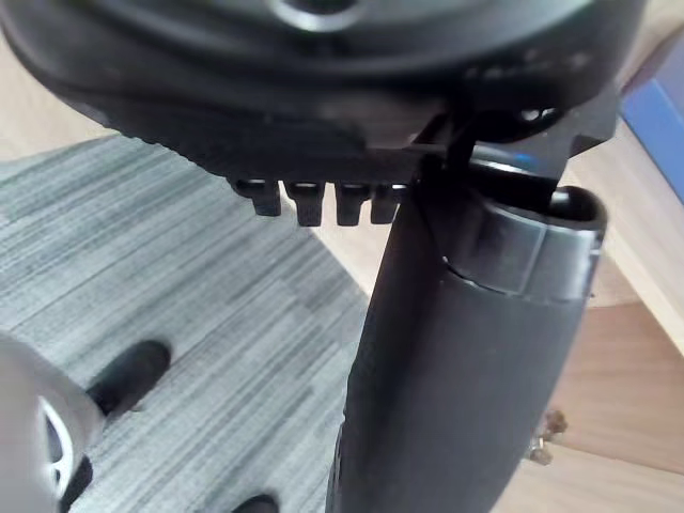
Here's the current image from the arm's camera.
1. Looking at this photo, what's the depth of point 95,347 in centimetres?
49.4 centimeters
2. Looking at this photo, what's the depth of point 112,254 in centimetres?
52.7 centimeters
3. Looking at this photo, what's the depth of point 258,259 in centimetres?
61.6 centimeters
